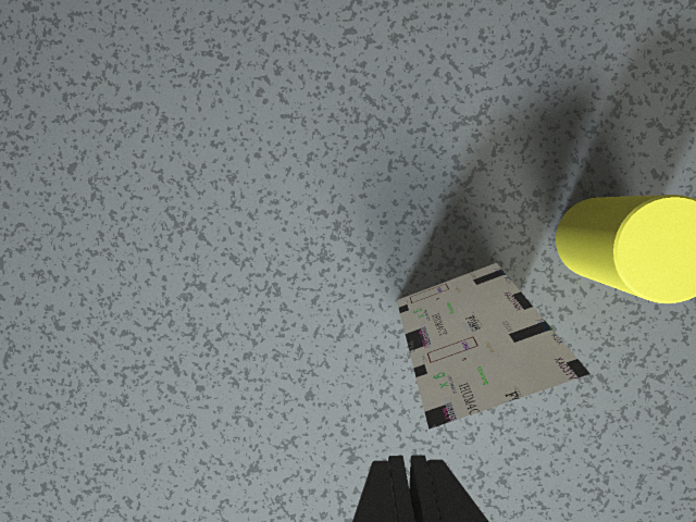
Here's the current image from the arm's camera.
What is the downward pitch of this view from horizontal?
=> 82 deg
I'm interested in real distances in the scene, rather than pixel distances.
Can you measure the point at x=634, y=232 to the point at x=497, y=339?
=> 7.9 cm
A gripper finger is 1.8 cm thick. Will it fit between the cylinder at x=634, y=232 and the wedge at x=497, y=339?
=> Yep
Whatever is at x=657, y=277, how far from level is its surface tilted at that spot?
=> 0 deg
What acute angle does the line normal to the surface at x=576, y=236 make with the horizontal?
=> 0 deg
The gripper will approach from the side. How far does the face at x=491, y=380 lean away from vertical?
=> 14 deg
